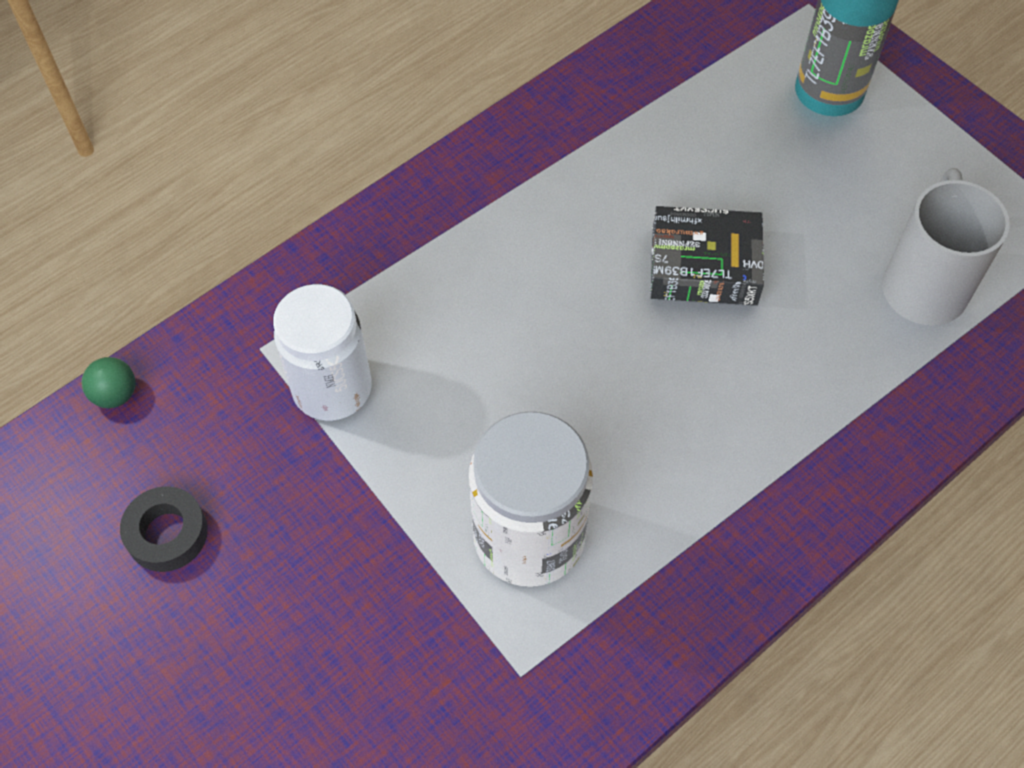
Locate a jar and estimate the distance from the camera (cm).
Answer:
(322,352), 90.0 cm

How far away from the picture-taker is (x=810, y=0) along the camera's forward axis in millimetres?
1206

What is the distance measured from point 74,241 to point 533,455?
1.56m

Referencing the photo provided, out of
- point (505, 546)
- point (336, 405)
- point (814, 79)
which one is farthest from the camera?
point (814, 79)

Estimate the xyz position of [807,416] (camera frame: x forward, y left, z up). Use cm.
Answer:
(99.1, -22.8, -2.5)

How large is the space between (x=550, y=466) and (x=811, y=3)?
2.007 ft

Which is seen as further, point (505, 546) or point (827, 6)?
point (827, 6)

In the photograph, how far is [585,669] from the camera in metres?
0.90

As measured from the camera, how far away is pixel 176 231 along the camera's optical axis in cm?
218.0

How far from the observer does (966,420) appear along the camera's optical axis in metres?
0.99

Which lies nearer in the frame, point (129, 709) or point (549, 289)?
point (129, 709)

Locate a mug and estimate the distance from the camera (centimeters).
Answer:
(936,270), 96.9 centimeters

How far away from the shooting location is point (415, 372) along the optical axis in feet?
3.31

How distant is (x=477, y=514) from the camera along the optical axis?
85.6cm

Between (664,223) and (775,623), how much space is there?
333mm

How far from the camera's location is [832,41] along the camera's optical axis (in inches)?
41.86

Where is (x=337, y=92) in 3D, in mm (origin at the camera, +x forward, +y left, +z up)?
(2329, 317, 529)

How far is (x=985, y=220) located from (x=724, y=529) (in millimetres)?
316

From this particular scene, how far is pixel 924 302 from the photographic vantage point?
1.01 m
